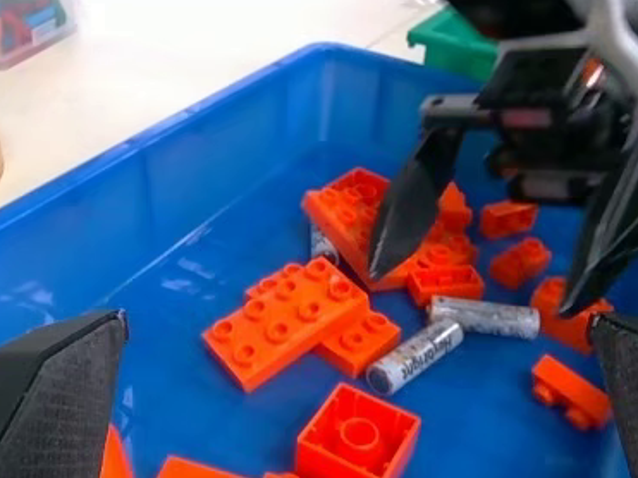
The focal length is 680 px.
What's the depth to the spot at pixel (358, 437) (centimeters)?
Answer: 22.1
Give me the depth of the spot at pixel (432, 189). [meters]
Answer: 0.280
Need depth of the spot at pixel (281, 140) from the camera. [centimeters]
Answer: 38.5
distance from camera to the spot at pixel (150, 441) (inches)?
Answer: 9.0
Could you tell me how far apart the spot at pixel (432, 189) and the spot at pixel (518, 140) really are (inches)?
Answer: 1.5
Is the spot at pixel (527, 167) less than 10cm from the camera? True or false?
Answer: false
